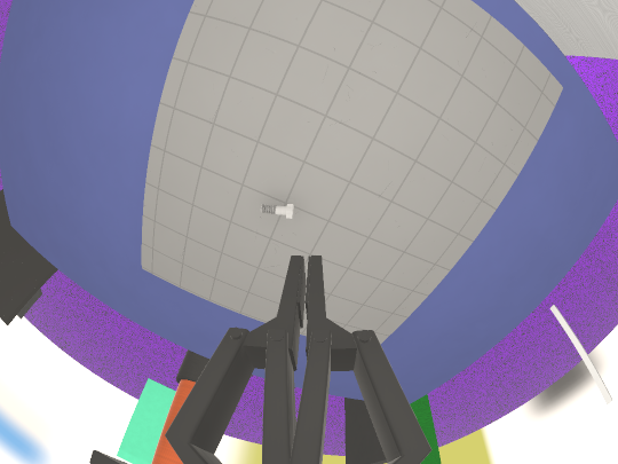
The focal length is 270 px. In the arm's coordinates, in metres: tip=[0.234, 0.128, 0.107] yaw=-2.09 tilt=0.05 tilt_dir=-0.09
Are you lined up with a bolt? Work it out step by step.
Bolt: at (279, 210)
Going straight down, the gripper lands at: (317, 186)
Error right in the image ≈ -0.033 m
Error up in the image ≈ -0.017 m
Image right, in the arm's axes = (cos(yaw), sin(yaw)) = (cos(-2.09), sin(-2.09)) = (-0.496, -0.868)
Image up, in the arm's axes = (-sin(yaw), cos(yaw)) = (0.868, -0.496)
Move = error right × image right + error up × image up = -0.033 × (-0.496, -0.868) + (-0.017) × (0.868, -0.496) = (0.002, 0.037) m
Target = tip + move = (0.234, 0.128) + (0.002, 0.037) = (0.236, 0.165) m
Distance to move = √(0.002² + 0.037²) = 0.037 m
Lined up (within 0.02 m)? 0.037 ≥ 0.02, so no
